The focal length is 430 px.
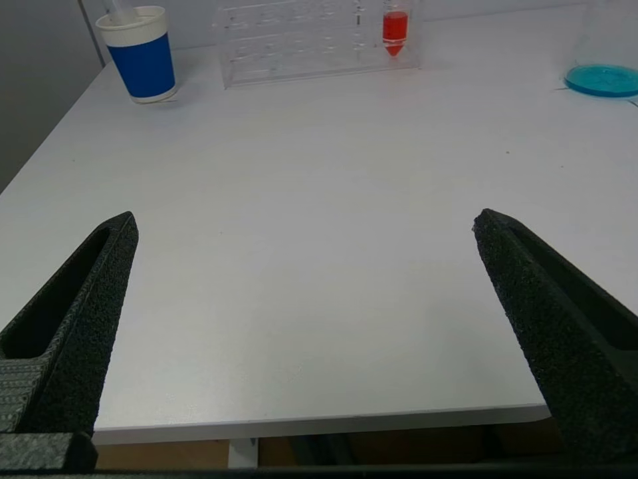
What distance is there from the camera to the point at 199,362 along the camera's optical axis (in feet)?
0.783

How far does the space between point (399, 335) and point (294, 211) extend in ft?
0.422

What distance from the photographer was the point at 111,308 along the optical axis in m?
0.099

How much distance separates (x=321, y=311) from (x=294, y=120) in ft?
0.777

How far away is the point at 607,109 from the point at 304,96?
28.3 centimetres

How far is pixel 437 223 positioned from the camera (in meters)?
0.311

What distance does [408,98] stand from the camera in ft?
1.473

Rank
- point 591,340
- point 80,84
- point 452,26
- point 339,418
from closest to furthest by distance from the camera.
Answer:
point 591,340 → point 339,418 → point 452,26 → point 80,84

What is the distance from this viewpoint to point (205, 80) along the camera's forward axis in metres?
0.526

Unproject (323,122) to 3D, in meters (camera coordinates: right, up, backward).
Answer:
(0.004, 0.115, -0.424)

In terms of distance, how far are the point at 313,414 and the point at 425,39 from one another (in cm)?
51.0

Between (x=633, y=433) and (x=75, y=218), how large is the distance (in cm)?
37.2

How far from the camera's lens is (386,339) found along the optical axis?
0.803 feet

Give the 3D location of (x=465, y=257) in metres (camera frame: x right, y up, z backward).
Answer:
(0.093, -0.011, -0.286)

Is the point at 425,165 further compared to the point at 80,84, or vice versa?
the point at 80,84

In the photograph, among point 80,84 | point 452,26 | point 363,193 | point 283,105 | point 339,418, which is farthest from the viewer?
point 80,84

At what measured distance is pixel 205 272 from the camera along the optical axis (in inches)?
11.34

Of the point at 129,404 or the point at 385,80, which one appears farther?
the point at 385,80

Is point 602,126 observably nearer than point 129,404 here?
No

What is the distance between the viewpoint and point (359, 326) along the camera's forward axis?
251mm

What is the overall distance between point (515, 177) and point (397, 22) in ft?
0.819

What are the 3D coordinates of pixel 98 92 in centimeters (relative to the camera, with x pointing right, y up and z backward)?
(-28.5, 18.9, -52.4)

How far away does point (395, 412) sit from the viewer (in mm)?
214
